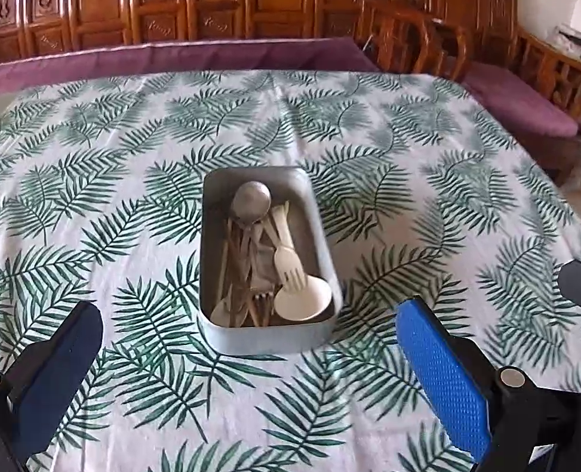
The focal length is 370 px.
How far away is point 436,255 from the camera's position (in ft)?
1.406

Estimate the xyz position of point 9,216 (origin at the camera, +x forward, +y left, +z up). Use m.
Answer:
(0.391, 0.376, 0.017)

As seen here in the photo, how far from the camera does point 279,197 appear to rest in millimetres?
454

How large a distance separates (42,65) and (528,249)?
152.7 cm

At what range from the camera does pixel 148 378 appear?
0.962 ft

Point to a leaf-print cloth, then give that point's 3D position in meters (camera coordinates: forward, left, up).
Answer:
[72, 211], at (0.416, 0.281, 0.027)

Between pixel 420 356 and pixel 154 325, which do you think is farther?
pixel 154 325

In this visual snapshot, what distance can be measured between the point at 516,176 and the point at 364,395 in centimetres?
49.7

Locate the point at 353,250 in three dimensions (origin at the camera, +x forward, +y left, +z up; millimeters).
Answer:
(424, -73, -17)

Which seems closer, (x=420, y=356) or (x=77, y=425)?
(x=420, y=356)

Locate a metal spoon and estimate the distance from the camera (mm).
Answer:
[251, 200], 421 mm

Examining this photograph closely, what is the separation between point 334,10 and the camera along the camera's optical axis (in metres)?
1.226

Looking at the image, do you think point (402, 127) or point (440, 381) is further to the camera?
point (402, 127)

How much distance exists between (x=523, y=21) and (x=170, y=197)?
6.301 feet

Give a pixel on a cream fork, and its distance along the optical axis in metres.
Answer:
(288, 260), 0.373 metres

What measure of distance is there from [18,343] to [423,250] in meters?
0.468

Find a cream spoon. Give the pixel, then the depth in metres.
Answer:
(303, 301), 0.347 metres

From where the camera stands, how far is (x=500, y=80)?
119.1 cm

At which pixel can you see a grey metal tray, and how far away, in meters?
(323,247), 0.365 meters

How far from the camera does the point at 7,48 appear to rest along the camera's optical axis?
1049mm

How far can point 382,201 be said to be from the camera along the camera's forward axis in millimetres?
488

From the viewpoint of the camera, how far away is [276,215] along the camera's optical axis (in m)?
0.421
